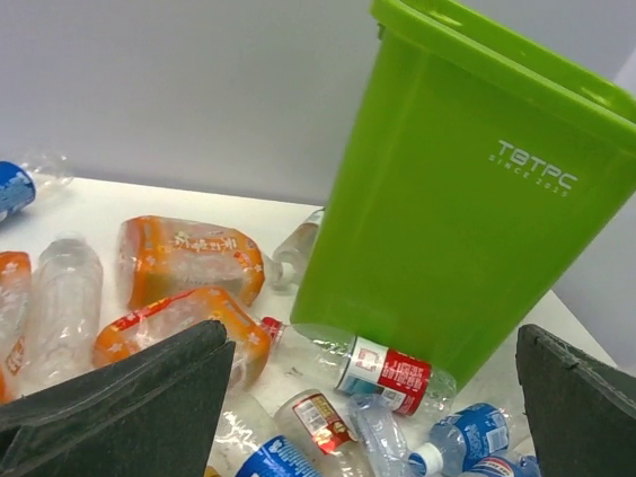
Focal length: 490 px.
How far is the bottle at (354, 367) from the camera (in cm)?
52.4
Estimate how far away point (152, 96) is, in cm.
62.6
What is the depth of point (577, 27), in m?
0.81
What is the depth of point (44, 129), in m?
0.60
